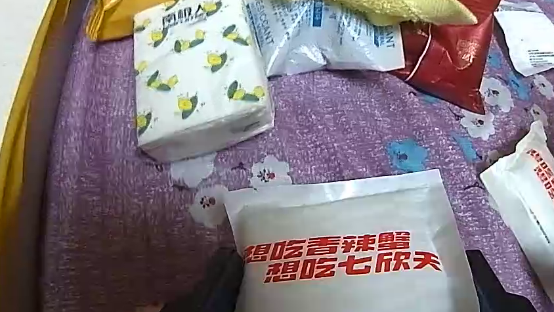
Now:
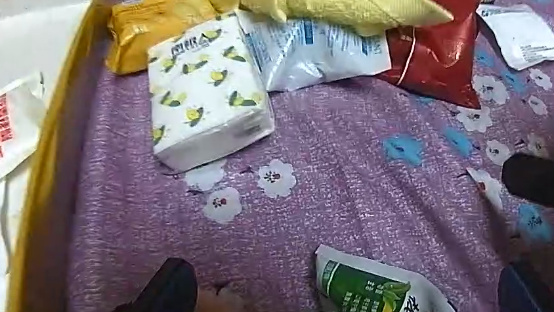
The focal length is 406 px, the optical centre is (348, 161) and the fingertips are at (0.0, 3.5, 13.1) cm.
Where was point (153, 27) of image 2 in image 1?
out of view
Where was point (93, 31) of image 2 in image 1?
out of view
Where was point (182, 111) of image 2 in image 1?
[172, 99]
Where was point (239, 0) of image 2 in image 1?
out of view
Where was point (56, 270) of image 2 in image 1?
[28, 278]
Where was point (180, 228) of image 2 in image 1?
[164, 230]
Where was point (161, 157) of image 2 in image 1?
[145, 148]
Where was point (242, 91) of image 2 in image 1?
[243, 82]
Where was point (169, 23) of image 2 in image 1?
out of view
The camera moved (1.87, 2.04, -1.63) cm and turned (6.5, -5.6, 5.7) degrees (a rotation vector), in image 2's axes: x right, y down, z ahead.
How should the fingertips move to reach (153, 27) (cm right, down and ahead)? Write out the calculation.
Same point in image 1: out of view, so can't triangulate
Depth by eye ~ 18.9 cm
Right of the camera ~ -10.3 cm
Down from the camera ~ -7.1 cm
From the fingertips = (right, down, depth) - fingertips = (-10.3, -7.1, 18.9) - (0.0, 3.5, 13.1) = (-10.3, -10.6, 5.8) cm
Would the fingertips close on that exact spot? no
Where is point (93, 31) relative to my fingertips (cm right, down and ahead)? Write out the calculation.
Same point in image 1: out of view, so can't triangulate
Depth by eye ~ 17.7 cm
Right of the camera ~ -13.6 cm
Down from the camera ~ -6.9 cm
From the fingertips = (right, down, depth) - fingertips = (-13.6, -6.9, 17.7) - (0.0, 3.5, 13.1) = (-13.6, -10.4, 4.6) cm
Would the fingertips close on that exact spot? no
